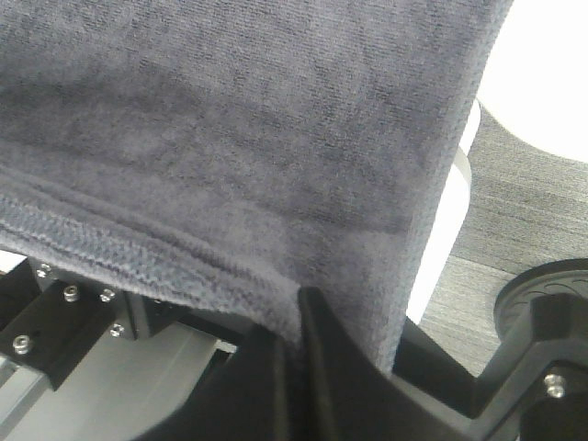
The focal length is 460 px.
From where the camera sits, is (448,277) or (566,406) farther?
(448,277)

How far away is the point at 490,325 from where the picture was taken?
1308 millimetres

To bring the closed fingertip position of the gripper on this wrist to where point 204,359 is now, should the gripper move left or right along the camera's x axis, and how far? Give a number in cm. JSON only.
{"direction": "left", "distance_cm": 7.9}

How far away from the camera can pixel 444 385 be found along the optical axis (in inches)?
10.45

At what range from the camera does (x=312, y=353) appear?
0.087 m

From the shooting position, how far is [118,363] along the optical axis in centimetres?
38.5

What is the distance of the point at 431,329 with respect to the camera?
1402 mm

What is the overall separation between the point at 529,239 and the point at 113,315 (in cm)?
103.1

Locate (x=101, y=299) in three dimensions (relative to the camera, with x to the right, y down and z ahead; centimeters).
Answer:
(-12.3, 6.1, 29.6)

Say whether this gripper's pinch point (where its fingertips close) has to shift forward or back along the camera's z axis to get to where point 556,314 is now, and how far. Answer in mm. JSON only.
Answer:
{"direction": "forward", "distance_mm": 81}

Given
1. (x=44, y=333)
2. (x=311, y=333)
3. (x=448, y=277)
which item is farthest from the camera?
(x=448, y=277)

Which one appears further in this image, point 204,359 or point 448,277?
point 448,277

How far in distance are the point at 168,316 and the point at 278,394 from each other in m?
0.277

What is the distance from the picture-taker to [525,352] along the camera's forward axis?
20.6 cm

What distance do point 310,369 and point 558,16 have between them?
0.145 meters

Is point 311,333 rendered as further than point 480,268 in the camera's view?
No

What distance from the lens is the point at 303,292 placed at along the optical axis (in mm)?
116

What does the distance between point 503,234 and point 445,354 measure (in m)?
0.913

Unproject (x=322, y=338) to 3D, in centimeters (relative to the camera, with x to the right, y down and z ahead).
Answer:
(0.6, 2.7, 9.1)

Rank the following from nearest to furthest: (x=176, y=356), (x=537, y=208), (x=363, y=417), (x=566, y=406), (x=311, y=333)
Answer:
(x=363, y=417)
(x=311, y=333)
(x=566, y=406)
(x=176, y=356)
(x=537, y=208)

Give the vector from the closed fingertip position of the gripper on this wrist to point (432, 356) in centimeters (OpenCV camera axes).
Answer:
(8.3, 6.0, 16.0)

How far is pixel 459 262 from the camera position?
1191 mm

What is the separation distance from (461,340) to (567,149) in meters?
1.342

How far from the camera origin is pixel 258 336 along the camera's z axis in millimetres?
92

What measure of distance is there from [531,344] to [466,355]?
53.52 inches

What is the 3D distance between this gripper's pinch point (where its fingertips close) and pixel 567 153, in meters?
0.134

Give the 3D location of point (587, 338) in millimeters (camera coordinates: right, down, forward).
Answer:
(120, 55, 190)
